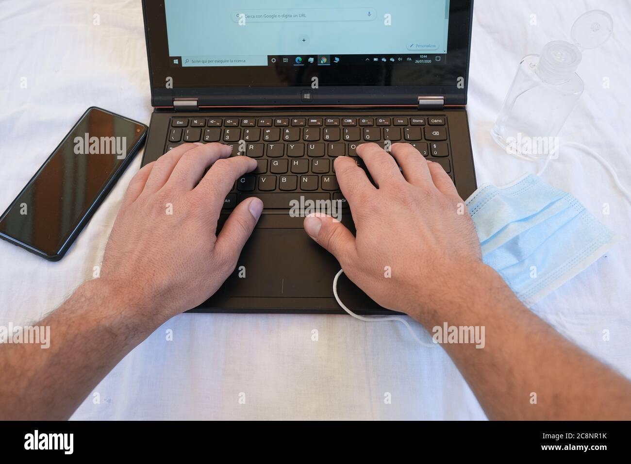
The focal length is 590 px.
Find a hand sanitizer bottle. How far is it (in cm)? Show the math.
Location: (548, 87)
Edge pixels: (505, 148), (601, 11)
Span in pixels = sqrt((601 - 505)^2 + (148 - 11)^2) = 167 px
Real span ≈ 16.3 cm
Depth = focal length * real span / span in pixels = 590 * 16.3 / 167 = 57.6 cm
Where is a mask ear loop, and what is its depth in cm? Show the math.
Location: (376, 318)
Edge pixels: (333, 289), (435, 347)
Span in pixels = sqrt((435 - 333)^2 + (347 - 289)^2) = 117 px
Real span ≈ 9.6 cm
Depth = focal length * real span / span in pixels = 590 * 9.6 / 117 = 48.4 cm
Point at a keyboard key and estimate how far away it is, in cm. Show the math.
Location: (285, 198)
Edge pixels: (241, 200), (330, 197)
Span in pixels = sqrt((330 - 241)^2 + (200 - 197)^2) = 89 px
Real span ≈ 7.9 cm
Depth = focal length * real span / span in pixels = 590 * 7.9 / 89 = 52.4 cm
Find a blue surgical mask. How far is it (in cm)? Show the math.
Location: (536, 235)
Edge pixels: (466, 203), (593, 260)
Span in pixels = sqrt((593 - 466)^2 + (260 - 203)^2) = 139 px
Real span ≈ 11.9 cm
Depth = focal length * real span / span in pixels = 590 * 11.9 / 139 = 50.5 cm
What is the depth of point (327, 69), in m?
0.561
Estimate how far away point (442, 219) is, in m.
0.479
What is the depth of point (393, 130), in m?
0.560
